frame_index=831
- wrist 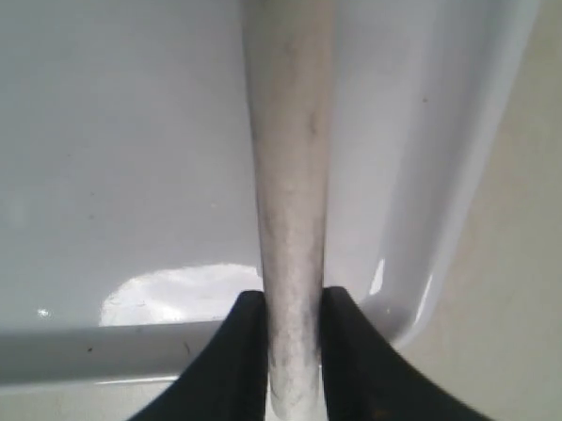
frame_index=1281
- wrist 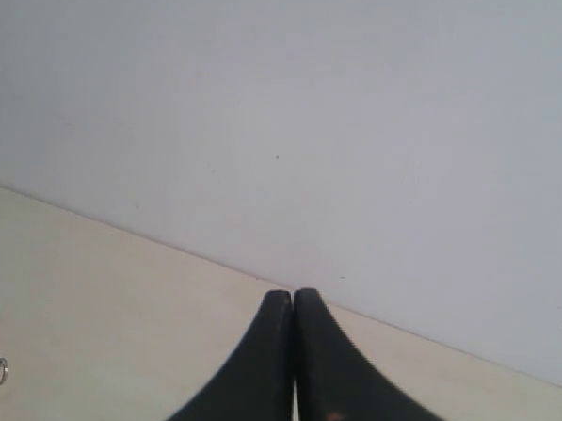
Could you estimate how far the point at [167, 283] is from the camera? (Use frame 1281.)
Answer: 52.2 centimeters
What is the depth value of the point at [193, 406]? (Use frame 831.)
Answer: 7.1 centimeters
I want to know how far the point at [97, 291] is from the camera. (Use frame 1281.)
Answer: 49.9 centimeters
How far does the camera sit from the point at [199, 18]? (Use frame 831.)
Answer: 10.8 centimeters
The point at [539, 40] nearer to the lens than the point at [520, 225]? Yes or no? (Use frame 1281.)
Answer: Yes
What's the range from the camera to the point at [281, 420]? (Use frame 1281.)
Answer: 6.7 centimeters
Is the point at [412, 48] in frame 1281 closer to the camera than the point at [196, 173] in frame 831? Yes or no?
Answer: No
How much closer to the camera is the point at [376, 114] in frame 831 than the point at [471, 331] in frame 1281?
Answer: 36.7 centimeters
